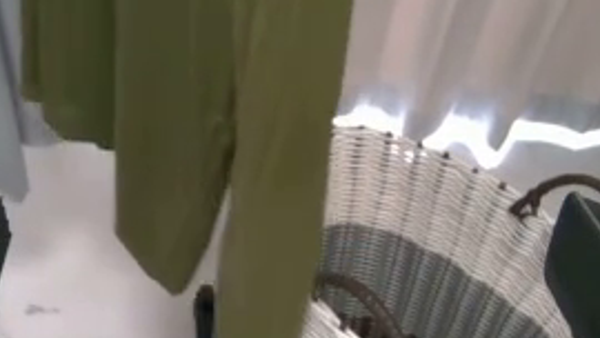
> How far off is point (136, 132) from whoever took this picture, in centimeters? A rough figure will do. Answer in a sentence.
Point (136, 132) appears at a camera distance of 66 centimeters.
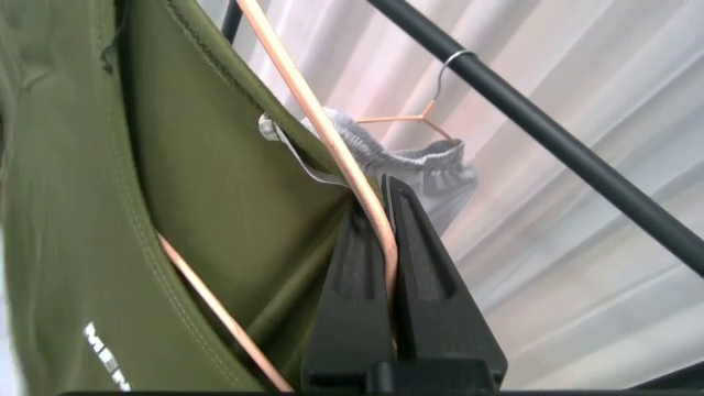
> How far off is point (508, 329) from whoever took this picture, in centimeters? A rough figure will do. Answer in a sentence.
Point (508, 329) appears at a camera distance of 123 centimeters.
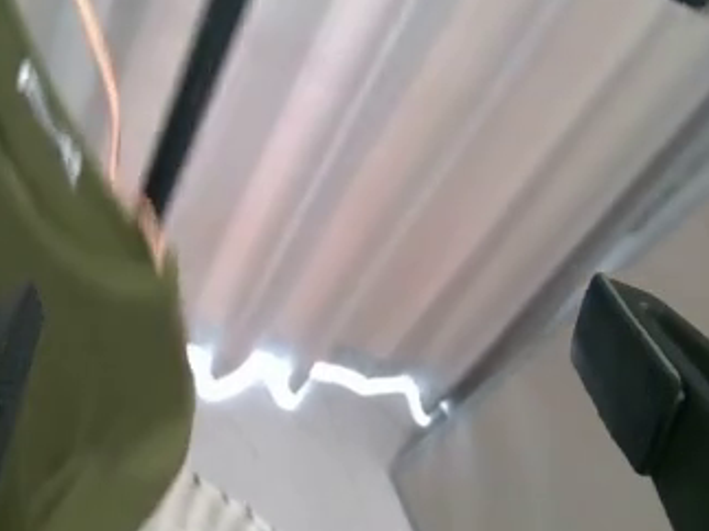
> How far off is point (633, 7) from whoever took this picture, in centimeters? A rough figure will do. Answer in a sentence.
Point (633, 7) appears at a camera distance of 125 centimeters.
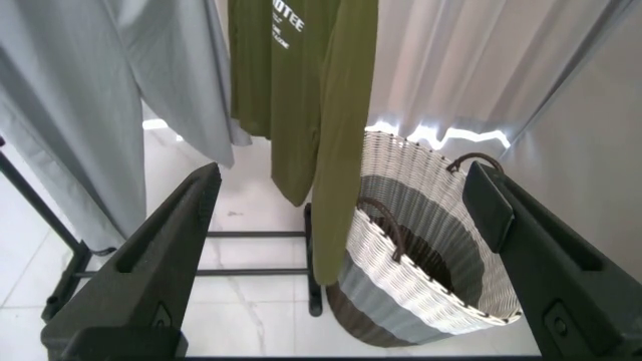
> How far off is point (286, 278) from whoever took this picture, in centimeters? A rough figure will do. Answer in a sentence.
Point (286, 278) appears at a camera distance of 105 centimeters.
